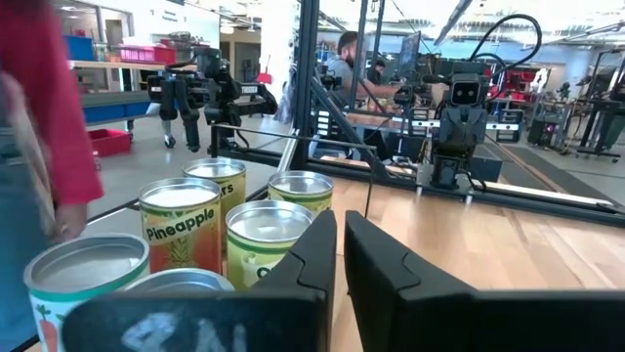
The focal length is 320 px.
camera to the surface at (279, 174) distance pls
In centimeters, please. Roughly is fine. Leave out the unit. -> 35
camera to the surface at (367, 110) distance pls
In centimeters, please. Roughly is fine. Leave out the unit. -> 218
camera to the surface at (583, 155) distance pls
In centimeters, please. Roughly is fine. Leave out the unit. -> 511
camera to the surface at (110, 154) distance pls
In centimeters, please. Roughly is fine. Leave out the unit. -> 353
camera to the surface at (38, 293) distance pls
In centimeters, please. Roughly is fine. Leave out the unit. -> 18
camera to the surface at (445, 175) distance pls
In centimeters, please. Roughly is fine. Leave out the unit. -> 73
